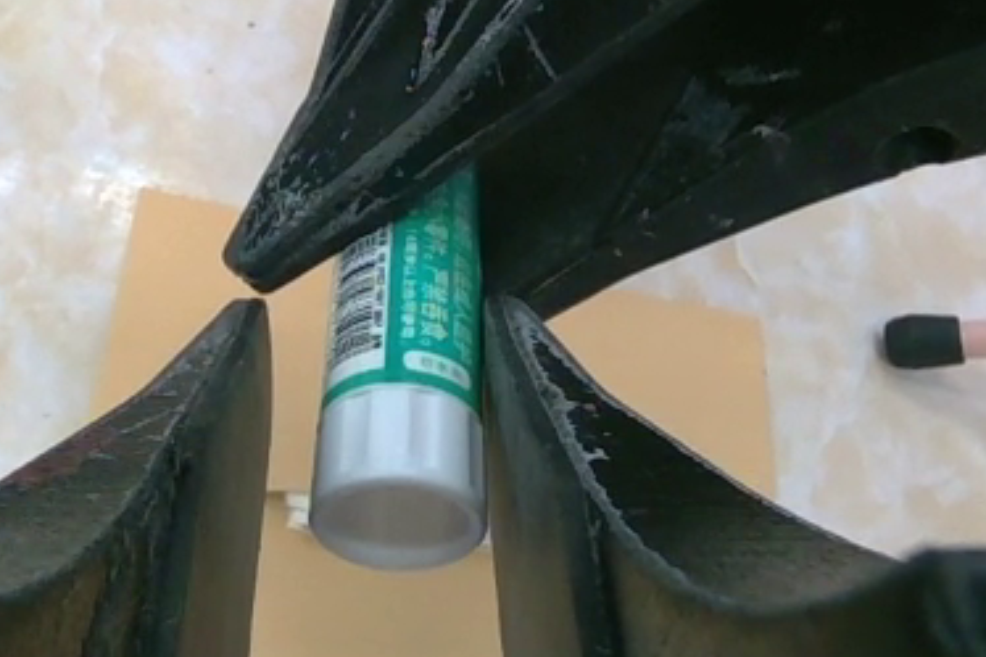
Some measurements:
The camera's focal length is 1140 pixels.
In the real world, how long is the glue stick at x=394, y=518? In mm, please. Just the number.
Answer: 41
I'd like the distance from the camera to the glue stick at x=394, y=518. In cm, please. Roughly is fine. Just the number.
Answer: 12
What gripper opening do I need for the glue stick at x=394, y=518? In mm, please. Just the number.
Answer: 17
